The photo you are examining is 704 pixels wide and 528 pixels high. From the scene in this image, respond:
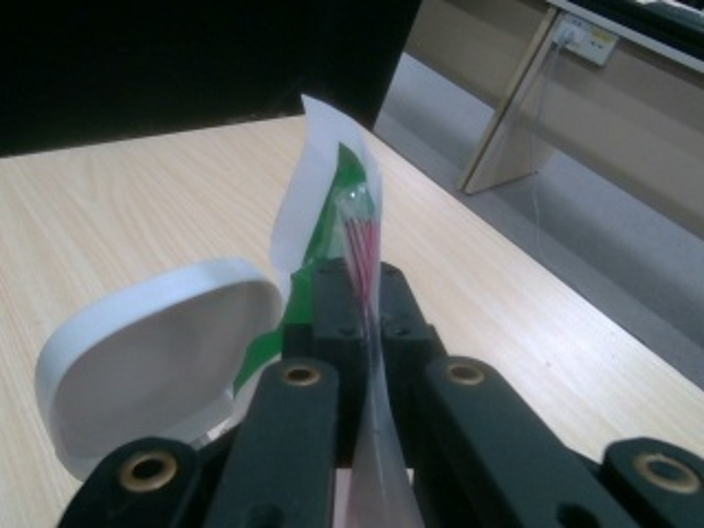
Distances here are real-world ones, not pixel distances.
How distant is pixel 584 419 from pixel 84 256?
15.56 inches

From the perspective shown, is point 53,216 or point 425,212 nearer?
point 53,216

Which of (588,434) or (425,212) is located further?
(425,212)

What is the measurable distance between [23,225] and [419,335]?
14.74 inches

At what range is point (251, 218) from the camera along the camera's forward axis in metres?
0.429

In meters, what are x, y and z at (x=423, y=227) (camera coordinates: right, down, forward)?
(0.072, -0.037, 0.499)

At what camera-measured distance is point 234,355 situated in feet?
0.533

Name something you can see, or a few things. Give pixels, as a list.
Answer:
- packet [342, 210]

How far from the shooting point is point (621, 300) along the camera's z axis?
5.536ft

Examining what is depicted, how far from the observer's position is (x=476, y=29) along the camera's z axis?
1.563m

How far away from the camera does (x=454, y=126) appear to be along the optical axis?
82.38 inches

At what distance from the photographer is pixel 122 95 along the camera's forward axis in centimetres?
66.3

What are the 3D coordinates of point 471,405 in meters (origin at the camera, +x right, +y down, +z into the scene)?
(0.016, 0.019, 0.065)

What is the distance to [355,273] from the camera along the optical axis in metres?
0.105

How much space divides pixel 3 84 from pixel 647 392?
2.465 feet

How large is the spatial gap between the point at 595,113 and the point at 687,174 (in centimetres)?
29.0

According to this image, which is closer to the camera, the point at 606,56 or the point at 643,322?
the point at 606,56

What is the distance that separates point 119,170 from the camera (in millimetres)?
423
